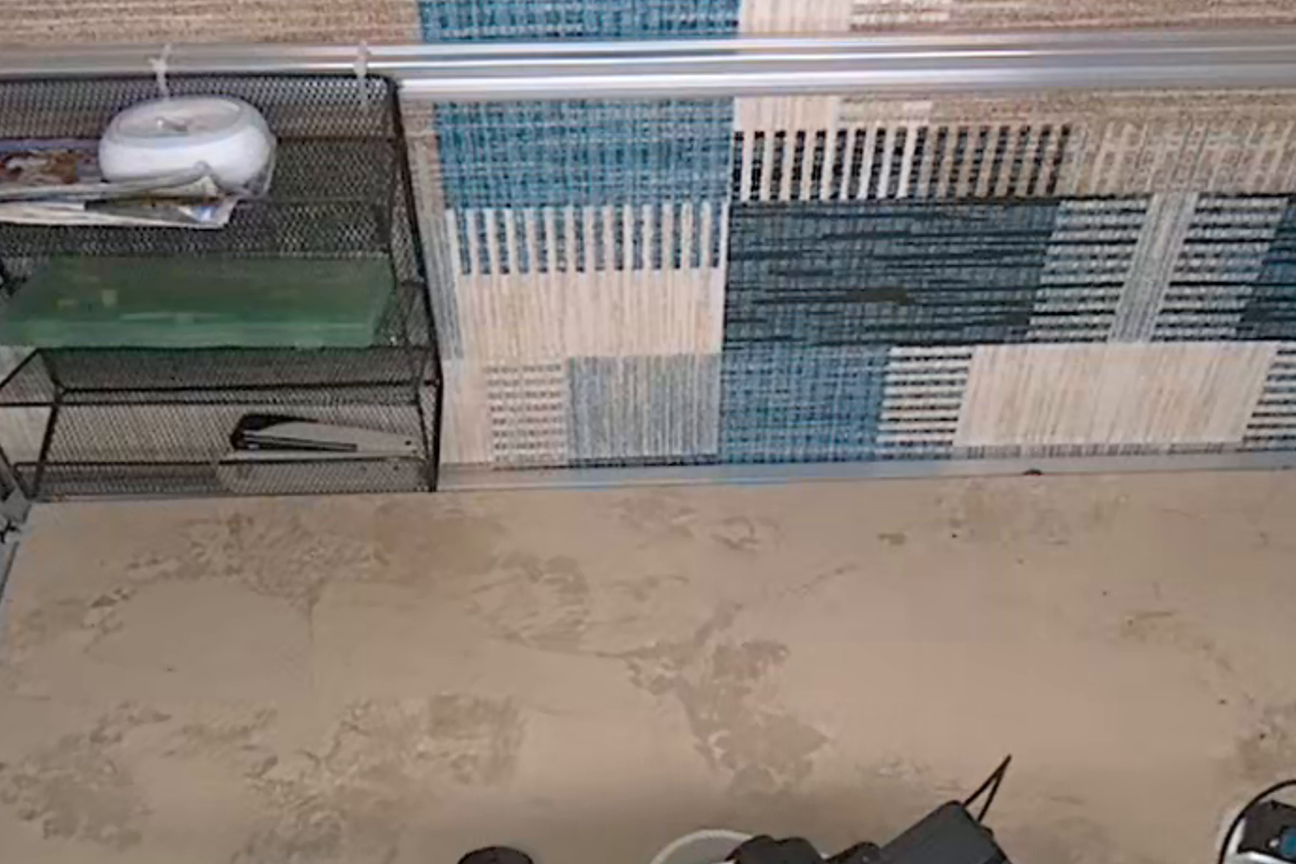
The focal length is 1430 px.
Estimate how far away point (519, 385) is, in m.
1.198
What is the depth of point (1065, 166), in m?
1.053
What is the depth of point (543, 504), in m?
1.221
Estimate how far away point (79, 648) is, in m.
1.121
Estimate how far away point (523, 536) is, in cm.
119.9
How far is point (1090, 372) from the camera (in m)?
1.204
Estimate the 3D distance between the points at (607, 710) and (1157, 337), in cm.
55.2
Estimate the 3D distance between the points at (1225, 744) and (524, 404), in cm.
61.9
